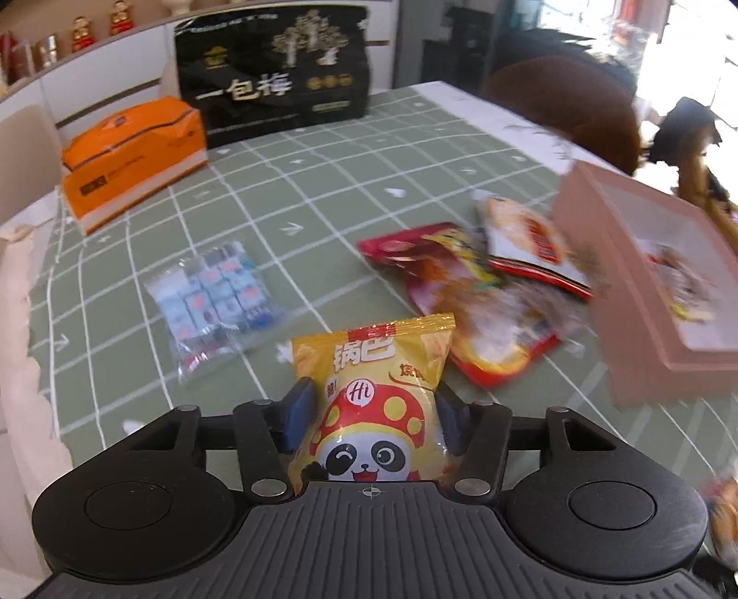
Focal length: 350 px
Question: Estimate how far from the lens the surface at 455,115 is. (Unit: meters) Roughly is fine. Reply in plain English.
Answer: In camera coordinates, the surface at 455,115 has a depth of 0.45 meters.

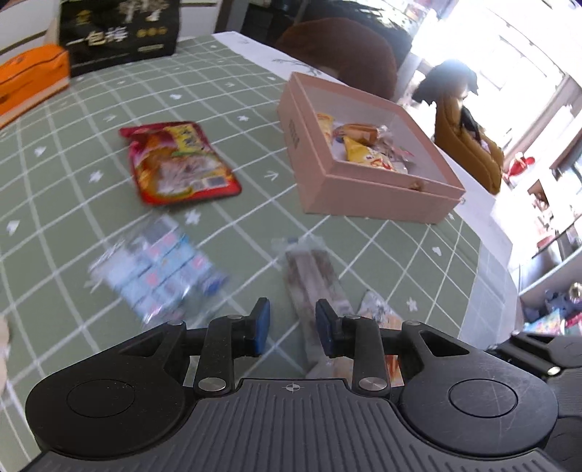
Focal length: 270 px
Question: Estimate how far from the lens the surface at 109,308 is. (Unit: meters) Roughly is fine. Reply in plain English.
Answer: In camera coordinates, the surface at 109,308 has a depth of 0.16 meters.

